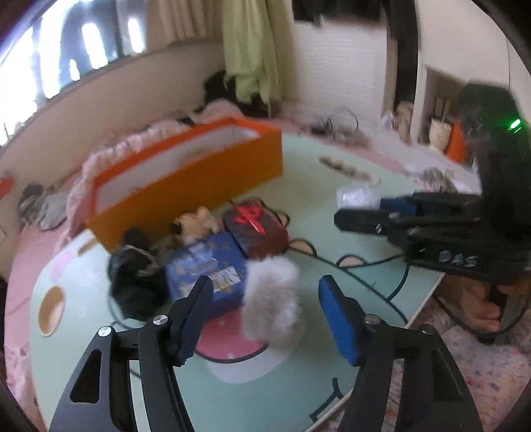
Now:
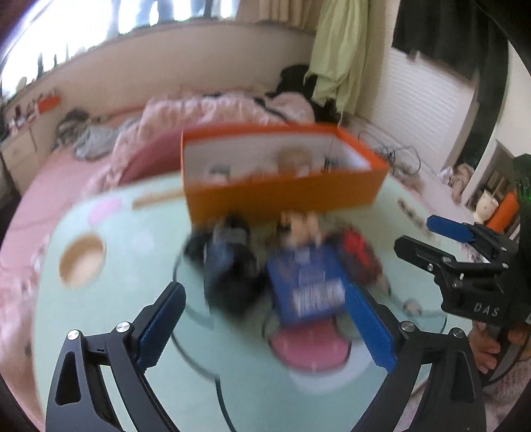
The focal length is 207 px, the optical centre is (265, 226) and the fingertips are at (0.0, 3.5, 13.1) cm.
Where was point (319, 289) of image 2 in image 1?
[213, 277]
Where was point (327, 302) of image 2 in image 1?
[225, 288]
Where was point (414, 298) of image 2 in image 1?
[350, 254]
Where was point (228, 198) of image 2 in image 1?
[125, 218]
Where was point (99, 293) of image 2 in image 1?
[65, 330]
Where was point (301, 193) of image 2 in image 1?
[195, 189]
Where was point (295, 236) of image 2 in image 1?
[191, 233]
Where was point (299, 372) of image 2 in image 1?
[216, 363]
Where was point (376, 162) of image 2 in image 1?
[264, 128]
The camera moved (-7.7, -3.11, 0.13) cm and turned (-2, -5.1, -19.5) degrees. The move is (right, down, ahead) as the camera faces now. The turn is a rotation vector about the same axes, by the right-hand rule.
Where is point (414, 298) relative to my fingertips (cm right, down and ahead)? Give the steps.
Match in image 1: (350, 254)
Lens distortion: too large to triangulate
Estimated depth ≈ 16.6 cm
Right of the camera ≈ 15.7 cm
Down from the camera ≈ 7.6 cm
From the fingertips = (right, down, depth) - fingertips = (15.7, 7.6, 16.6) - (0.0, 3.5, 13.1) = (15.7, 4.1, 3.5) cm
If I closed now, would that point be between the fingertips? no
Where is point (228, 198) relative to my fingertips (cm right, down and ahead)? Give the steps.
Match in image 1: (125, 218)
Lens distortion: too large to triangulate
Estimated depth ≈ 17.1 cm
Right of the camera = (x - centre x) * depth / focal length = (228 - 265) * 17.1 / 207 = -3.1 cm
Down from the camera = (y - centre y) * depth / focal length = (198 - 226) * 17.1 / 207 = -2.3 cm
From the fingertips = (right, down, depth) - fingertips = (-3.1, -2.3, 17.1) - (0.0, 3.5, 13.1) = (-3.1, -5.8, 4.0) cm
If I closed now, would that point be between the fingertips? no
